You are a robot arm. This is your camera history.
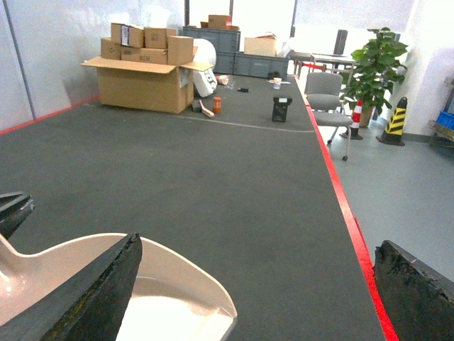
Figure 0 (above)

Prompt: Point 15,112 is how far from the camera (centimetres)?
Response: 120.9 centimetres

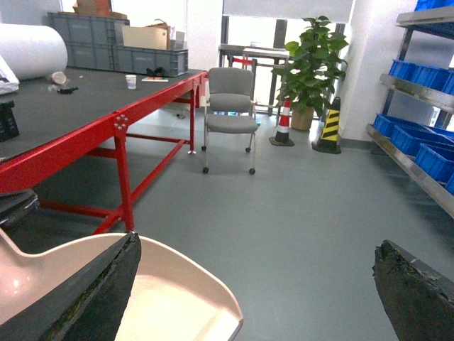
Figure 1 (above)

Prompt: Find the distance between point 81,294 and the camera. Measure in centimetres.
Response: 6.8 centimetres

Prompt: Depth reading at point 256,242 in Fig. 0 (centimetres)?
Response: 65.6 centimetres

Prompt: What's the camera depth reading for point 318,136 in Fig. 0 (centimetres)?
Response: 134.7 centimetres

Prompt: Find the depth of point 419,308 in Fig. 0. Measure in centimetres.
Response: 7.9 centimetres

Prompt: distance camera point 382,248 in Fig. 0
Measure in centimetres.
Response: 9.7 centimetres

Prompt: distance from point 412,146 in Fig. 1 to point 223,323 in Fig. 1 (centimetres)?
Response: 266.6 centimetres

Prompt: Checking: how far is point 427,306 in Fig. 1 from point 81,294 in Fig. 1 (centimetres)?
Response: 9.1 centimetres

